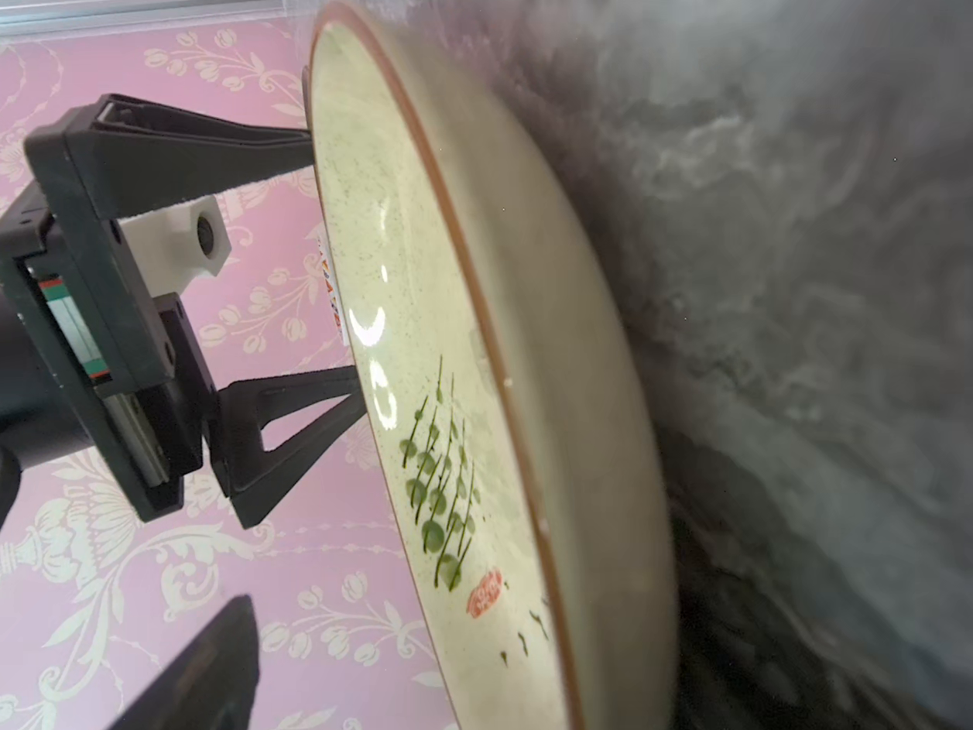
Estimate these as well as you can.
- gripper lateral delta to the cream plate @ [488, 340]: Right: 6 millimetres
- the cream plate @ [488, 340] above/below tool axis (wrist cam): Up: 58 millimetres
